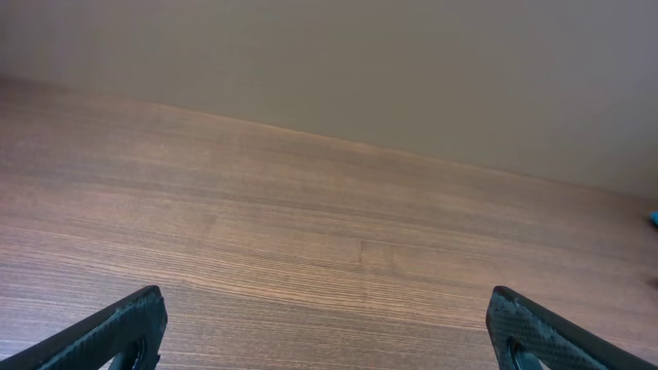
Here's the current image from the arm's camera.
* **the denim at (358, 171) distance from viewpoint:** Not visible.
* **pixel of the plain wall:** (412, 62)
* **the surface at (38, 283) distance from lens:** 0.256 m.
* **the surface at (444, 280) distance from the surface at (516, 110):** 0.386 m.
